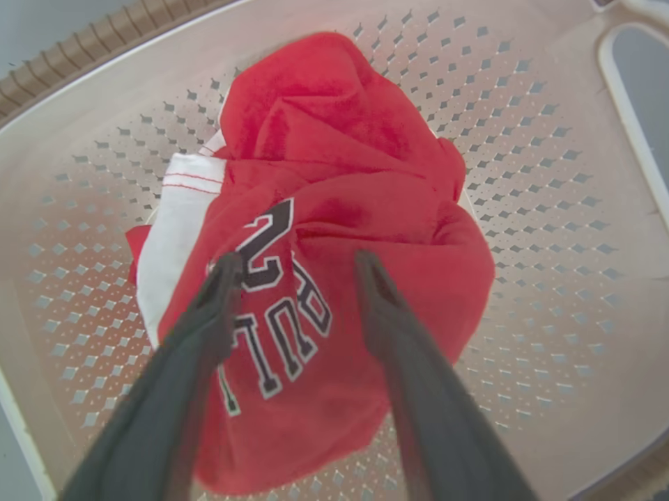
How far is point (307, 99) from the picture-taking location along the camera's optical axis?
0.469ft

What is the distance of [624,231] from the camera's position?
0.610ft

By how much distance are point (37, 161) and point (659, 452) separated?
11.12 inches

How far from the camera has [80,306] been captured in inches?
6.49

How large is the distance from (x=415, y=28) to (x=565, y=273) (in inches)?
6.78

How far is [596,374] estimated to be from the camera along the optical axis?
192 millimetres

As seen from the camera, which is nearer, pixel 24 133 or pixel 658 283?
pixel 24 133

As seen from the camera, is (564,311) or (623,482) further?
(564,311)

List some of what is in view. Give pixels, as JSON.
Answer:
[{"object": "black-and-white lettering", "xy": [281, 333]}]

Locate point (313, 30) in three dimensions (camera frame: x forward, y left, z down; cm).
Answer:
(15.3, 0.9, -10.0)

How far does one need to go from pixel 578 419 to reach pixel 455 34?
0.20 m

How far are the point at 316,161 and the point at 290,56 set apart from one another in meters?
0.05

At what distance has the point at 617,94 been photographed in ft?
0.54

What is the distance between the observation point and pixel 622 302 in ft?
0.64

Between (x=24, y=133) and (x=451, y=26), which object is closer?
(x=24, y=133)

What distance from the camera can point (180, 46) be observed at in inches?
5.04

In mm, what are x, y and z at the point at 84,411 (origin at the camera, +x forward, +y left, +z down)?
(152, 117, 76)

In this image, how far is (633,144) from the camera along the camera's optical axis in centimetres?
16.7
